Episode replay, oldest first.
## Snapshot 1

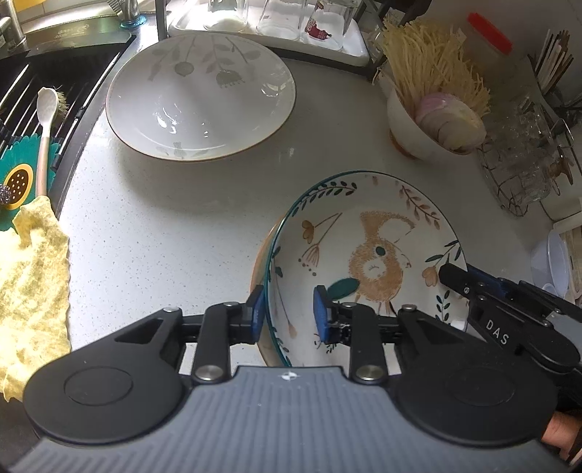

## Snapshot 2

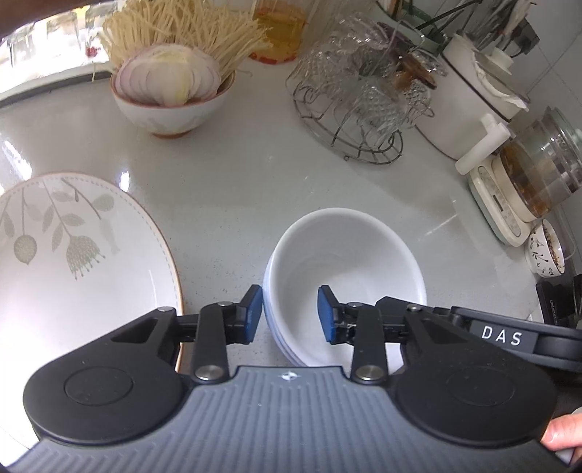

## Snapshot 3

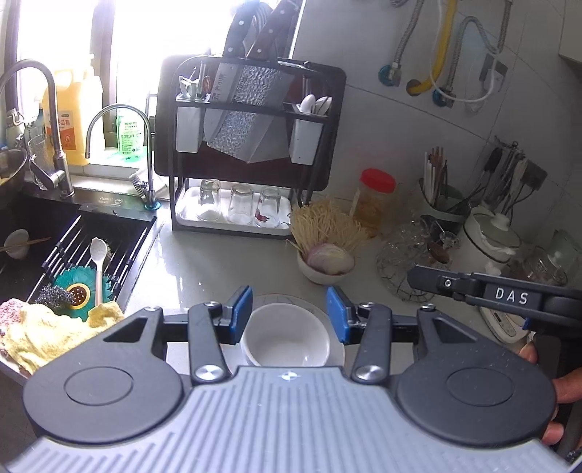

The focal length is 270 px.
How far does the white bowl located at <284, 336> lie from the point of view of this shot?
38.4 cm.

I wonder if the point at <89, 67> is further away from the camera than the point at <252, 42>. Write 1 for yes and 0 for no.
1

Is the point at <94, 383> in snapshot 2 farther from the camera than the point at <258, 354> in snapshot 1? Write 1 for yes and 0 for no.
0

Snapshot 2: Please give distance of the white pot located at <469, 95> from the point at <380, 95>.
20.2 cm.

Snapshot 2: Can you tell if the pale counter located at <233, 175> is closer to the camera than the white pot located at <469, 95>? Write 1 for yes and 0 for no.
1

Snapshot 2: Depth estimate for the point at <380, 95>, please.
24.3 cm.

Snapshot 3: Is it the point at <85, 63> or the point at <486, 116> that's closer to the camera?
The point at <85, 63>.

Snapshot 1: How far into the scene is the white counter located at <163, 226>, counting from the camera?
20.6 cm.

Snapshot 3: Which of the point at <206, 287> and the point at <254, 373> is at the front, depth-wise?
The point at <254, 373>.

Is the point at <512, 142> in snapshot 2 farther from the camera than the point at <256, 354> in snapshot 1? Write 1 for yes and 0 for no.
1

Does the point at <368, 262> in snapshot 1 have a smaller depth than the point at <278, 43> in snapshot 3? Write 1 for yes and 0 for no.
1

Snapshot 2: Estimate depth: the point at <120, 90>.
16.3 cm.

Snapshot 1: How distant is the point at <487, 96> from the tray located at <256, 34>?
30.5 cm.

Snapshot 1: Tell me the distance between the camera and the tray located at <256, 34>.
27.6 cm.

